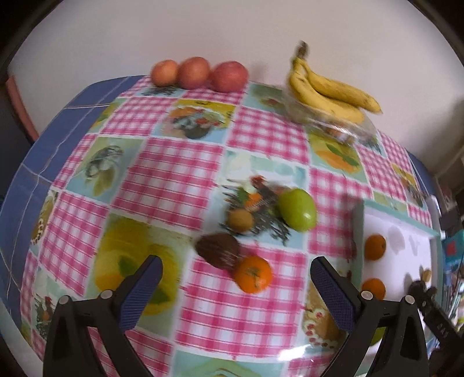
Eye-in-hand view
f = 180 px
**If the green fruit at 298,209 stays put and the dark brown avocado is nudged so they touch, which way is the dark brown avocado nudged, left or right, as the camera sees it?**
Right

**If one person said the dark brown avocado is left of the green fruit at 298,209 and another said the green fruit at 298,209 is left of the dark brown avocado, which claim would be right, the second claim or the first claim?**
The first claim

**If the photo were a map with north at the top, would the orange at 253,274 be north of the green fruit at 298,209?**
No

